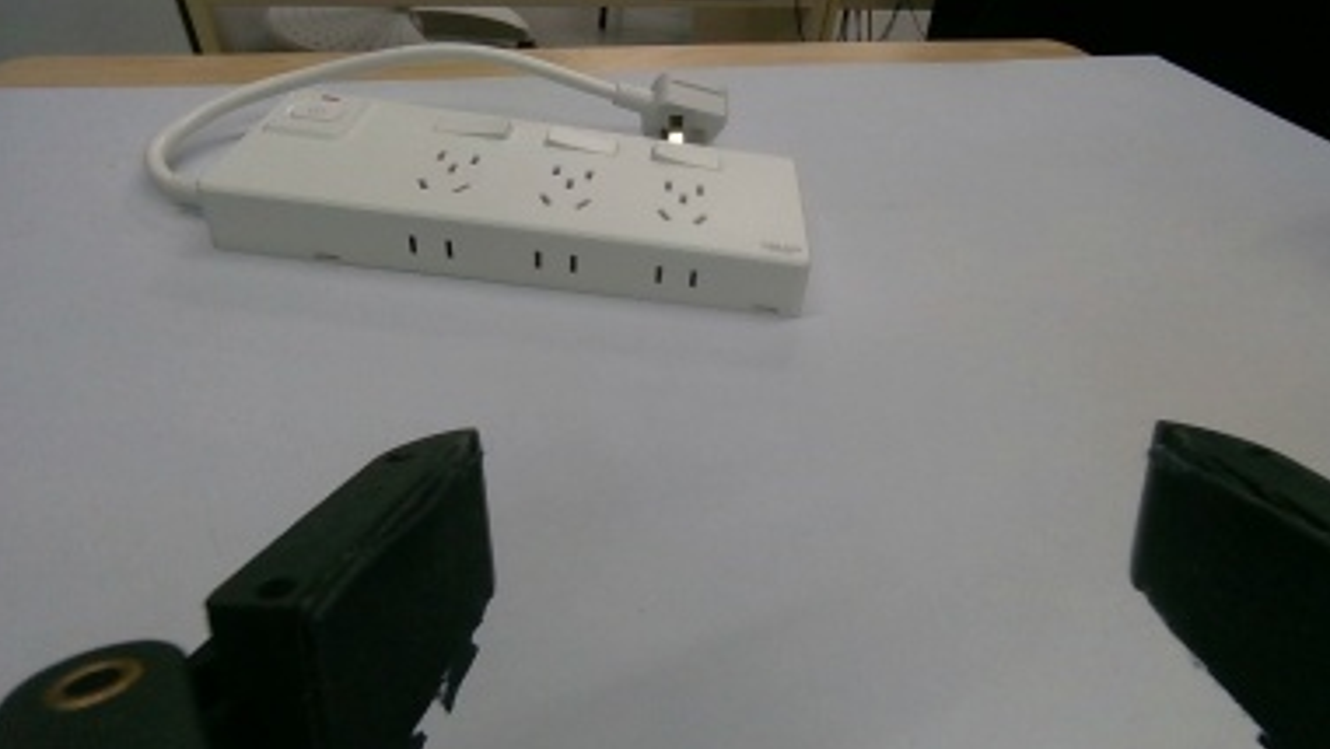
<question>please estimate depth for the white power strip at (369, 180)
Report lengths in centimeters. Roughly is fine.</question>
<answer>Estimated at 27 centimeters.</answer>
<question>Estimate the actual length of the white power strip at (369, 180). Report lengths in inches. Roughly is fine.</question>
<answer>Approximately 8 inches.</answer>
